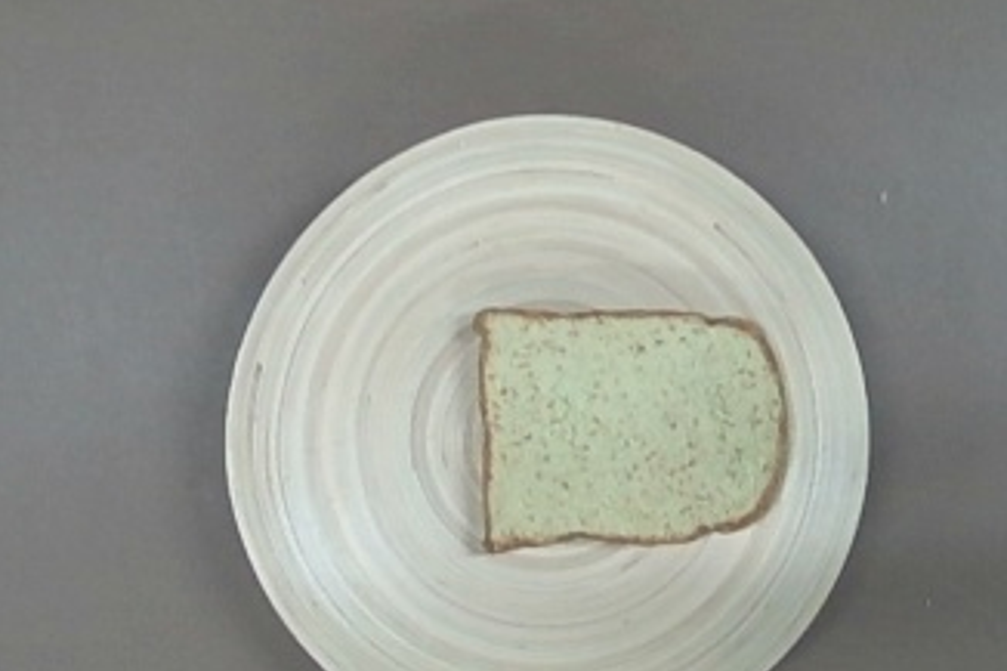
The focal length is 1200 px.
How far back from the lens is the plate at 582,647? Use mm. 595 mm
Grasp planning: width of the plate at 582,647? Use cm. 30.9 cm
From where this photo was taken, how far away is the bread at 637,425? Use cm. 57.6 cm
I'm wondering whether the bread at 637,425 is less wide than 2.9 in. No
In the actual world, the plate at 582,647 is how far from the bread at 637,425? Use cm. 11.5 cm
